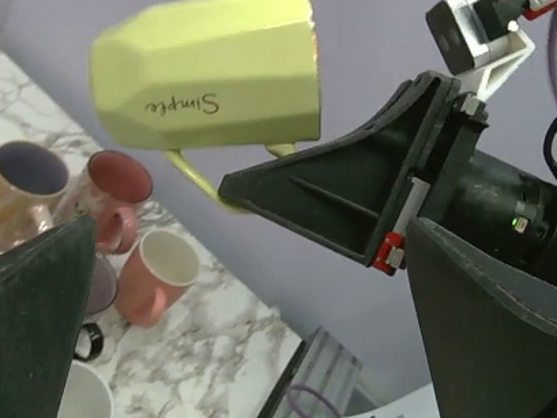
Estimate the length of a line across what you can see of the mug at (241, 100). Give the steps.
Real size ≈ 10.8 cm
Edge pixels: (101, 122), (320, 88)
Size in the image = √((320 - 101)² + (122 - 88)²) = 222 px
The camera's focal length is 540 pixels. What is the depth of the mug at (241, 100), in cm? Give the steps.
Distance = focal length × real size / size in the image = 540 × 10.8 / 222 = 26.3 cm
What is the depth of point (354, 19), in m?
0.697
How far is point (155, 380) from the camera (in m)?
0.627
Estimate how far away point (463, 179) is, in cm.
25.7
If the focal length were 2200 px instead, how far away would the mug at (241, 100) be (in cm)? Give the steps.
Distance = focal length × real size / size in the image = 2200 × 10.8 / 222 = 107.0 cm
